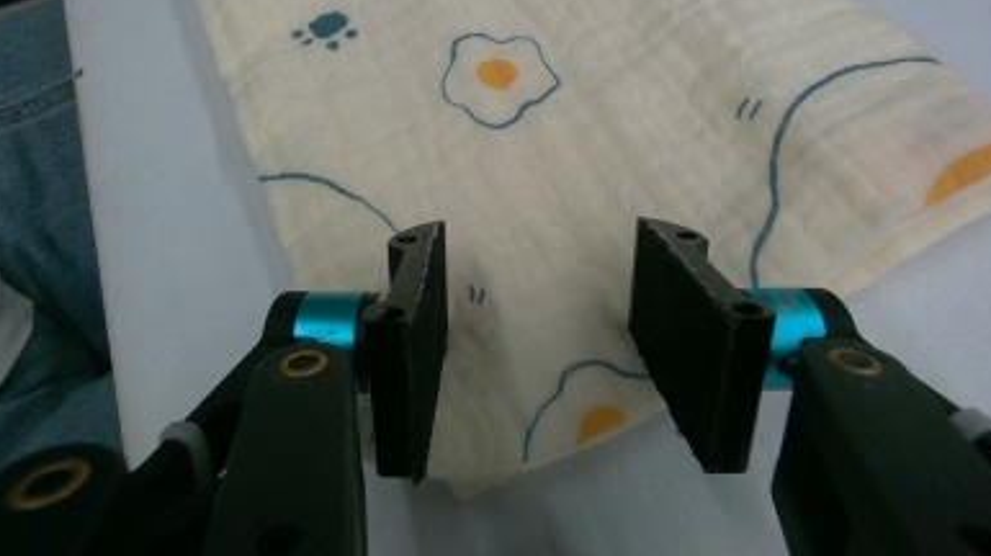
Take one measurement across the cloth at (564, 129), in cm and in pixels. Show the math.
Actual size ≈ 15.6 cm
Endpoints: (279, 233), (877, 16)
Size in the image = √((877 − 279)² + (233 − 16)²) = 636 px
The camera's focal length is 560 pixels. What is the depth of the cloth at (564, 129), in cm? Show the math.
Depth = focal length × actual size / size in the image = 560 × 15.6 / 636 = 13.7 cm
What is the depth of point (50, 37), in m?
0.285
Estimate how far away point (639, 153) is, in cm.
12.9
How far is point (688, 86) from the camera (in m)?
0.136
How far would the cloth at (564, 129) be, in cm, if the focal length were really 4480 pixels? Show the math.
Depth = focal length × actual size / size in the image = 4480 × 15.6 / 636 = 109.9 cm
